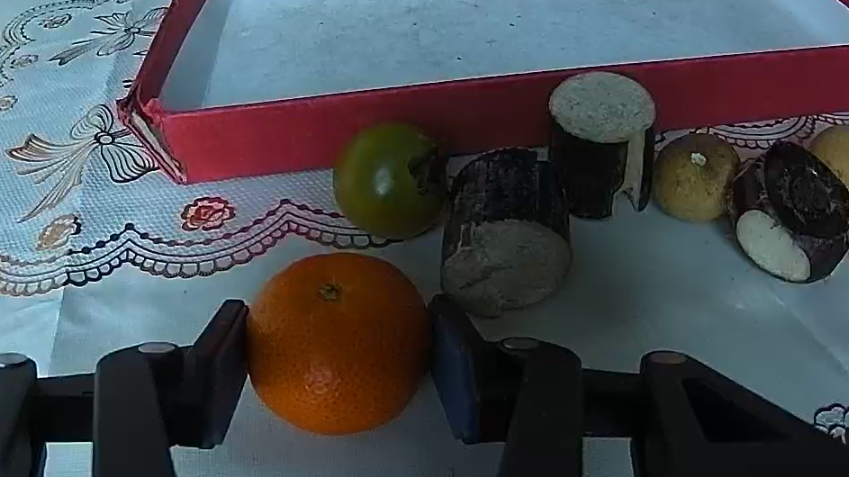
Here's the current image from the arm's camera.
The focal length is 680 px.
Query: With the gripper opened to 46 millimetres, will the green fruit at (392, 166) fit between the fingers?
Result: Yes.
